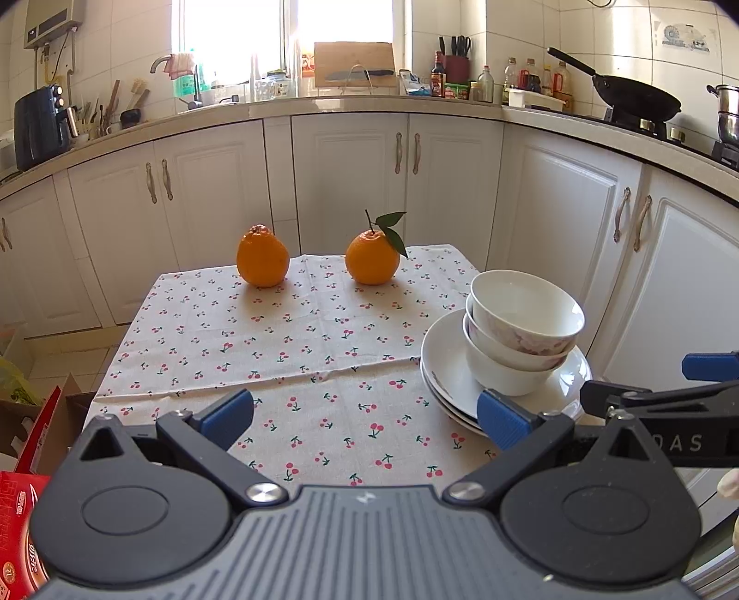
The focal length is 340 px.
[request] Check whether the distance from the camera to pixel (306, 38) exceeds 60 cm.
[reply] Yes.
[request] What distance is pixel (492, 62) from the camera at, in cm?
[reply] 111.4 cm.
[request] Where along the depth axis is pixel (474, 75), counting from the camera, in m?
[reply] 1.240 m.
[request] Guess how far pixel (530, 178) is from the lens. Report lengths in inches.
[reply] 40.0 in.
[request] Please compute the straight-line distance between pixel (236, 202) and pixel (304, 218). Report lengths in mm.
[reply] 240 mm.
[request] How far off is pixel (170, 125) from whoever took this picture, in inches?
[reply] 32.2 in.
